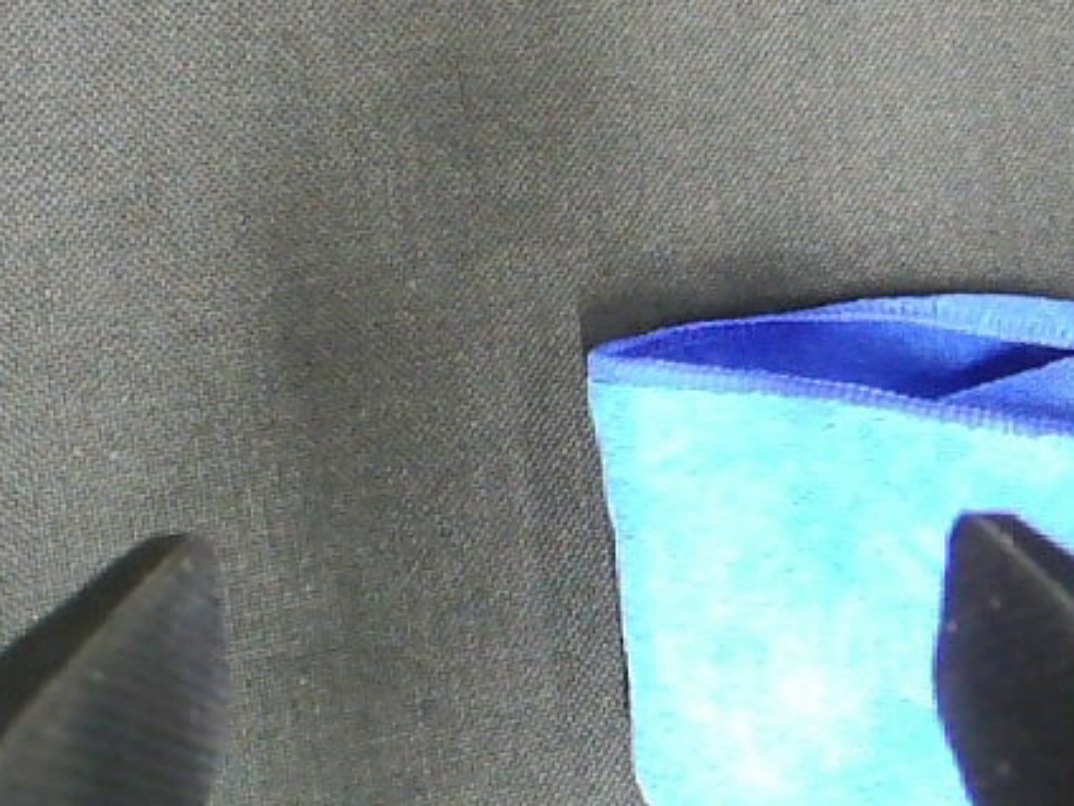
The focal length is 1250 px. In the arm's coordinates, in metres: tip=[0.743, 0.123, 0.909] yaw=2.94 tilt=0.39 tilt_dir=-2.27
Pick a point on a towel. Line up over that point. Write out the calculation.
Towel: pixel (796, 460)
Spot straight below the gripper: (408, 402)
Gap right in the image ≈ 0.086 m
Gap up in the image ≈ -0.011 m
Image right, in the arm's axes = (cos(yaw), sin(yaw)) = (cos(2.94), sin(2.94)) = (-0.980, 0.200)
Image up, in the arm's axes = (-sin(yaw), cos(yaw)) = (-0.200, -0.980)
Move = gap right × image right + gap up × image up = 0.086 × (-0.980, 0.200) + (-0.011) × (-0.200, -0.980) = (-0.082, 0.028) m
New position = tip + move = (0.743, 0.123) + (-0.082, 0.028) = (0.661, 0.151) m
Distance to move = √((-0.082)² + 0.028²) = 0.087 m
Lined up to begin with (within 0.02 m)? 0.087 ≥ 0.02, so no
